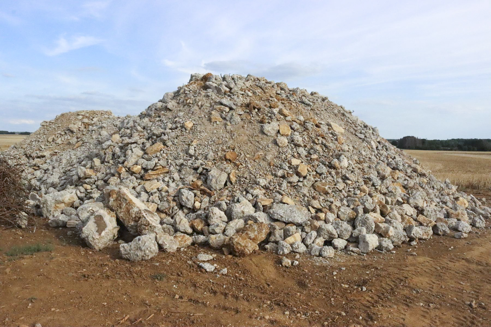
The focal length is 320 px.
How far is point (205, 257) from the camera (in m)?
5.723
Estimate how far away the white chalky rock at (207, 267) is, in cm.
541.0
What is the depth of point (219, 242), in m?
6.168
